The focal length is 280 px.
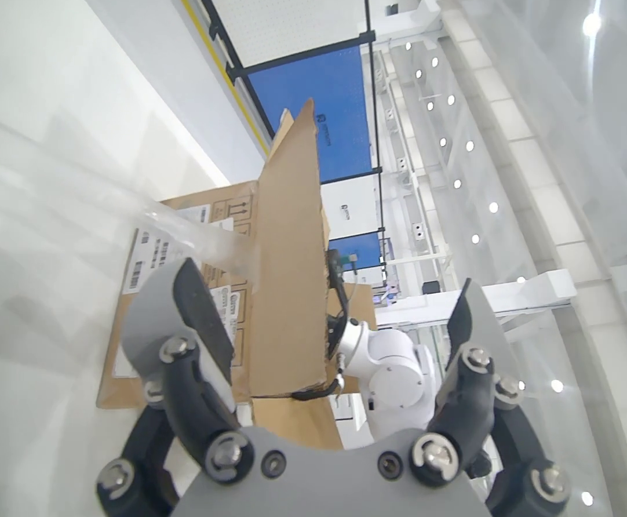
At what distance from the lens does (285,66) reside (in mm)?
2268

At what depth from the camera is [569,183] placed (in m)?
4.17

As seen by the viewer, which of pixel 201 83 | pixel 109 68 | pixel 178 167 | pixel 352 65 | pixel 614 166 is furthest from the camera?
pixel 614 166

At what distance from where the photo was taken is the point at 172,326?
0.09m

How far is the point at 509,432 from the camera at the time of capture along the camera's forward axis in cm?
6.8

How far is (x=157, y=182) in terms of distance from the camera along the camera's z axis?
39.8 centimetres

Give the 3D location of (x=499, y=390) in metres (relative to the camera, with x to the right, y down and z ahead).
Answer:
(0.054, 0.038, 0.074)

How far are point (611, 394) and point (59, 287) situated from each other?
5.70 m

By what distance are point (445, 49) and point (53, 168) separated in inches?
327.28

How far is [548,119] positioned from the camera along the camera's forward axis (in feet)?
14.30

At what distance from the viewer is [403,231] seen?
6.52 m

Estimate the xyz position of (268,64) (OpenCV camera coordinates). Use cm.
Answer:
(-36.3, -155.8, 225.9)

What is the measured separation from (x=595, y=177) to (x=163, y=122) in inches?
222.01

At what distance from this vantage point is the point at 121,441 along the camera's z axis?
27.6 cm

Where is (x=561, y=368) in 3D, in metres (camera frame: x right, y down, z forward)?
(4.297, 1.915, 4.276)

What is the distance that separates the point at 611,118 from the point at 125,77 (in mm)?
5575

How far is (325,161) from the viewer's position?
10.390ft

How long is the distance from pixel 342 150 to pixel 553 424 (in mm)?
6018

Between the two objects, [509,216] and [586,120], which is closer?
[586,120]

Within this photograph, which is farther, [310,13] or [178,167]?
[310,13]

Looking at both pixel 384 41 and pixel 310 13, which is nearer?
pixel 310 13

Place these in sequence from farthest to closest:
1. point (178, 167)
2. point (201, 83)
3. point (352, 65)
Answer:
point (352, 65) > point (201, 83) > point (178, 167)

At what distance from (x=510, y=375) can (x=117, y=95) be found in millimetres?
474
